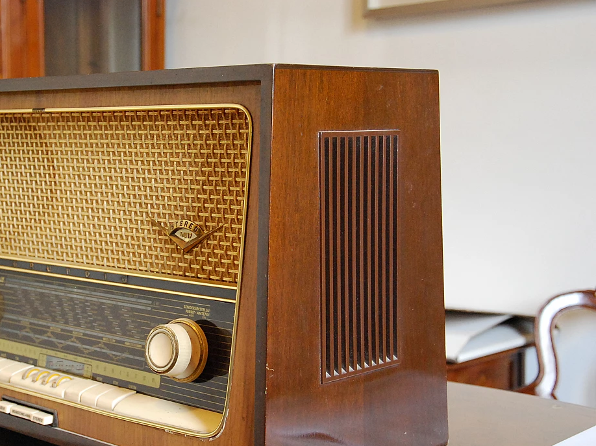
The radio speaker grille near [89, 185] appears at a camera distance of 1.3 metres.
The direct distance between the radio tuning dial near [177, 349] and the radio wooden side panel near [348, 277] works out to 0.2 metres.
